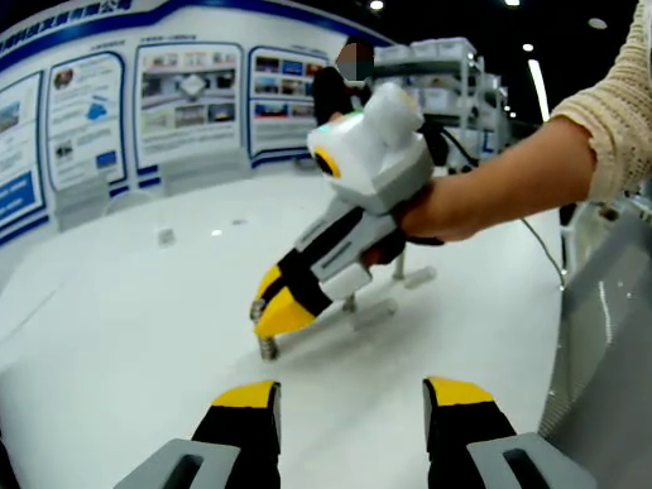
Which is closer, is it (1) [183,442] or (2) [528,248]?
(1) [183,442]

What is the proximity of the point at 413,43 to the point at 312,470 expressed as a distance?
311.2 cm

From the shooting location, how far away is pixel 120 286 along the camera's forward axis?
0.322m

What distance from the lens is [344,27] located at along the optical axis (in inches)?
95.18

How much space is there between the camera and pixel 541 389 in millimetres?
149

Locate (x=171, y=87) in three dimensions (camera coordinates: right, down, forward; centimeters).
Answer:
(-123.2, -122.8, 158.6)

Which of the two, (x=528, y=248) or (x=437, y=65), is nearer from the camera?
(x=528, y=248)

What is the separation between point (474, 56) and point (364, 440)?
3149mm

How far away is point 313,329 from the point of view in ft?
0.835

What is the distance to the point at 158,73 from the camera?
1.461 meters

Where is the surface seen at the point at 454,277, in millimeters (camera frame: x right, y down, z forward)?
(176, 44, 338)

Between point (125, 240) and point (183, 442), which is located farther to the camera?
point (125, 240)

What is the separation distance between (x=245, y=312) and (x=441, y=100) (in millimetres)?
2744

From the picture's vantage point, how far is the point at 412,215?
6.96 inches

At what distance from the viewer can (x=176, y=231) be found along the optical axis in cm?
53.4

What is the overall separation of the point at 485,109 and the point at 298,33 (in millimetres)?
2442

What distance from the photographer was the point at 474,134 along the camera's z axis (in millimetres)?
2611

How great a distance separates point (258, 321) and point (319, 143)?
0.138m

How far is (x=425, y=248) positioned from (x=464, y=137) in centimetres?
222.7

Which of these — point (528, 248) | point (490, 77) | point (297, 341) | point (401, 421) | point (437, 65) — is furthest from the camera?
point (490, 77)

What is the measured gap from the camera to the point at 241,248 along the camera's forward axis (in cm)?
43.9

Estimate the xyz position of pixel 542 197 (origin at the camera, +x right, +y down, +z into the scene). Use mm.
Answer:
(173, -41, 163)

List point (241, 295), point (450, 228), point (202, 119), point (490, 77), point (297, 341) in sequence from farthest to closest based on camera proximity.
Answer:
point (490, 77), point (202, 119), point (241, 295), point (297, 341), point (450, 228)
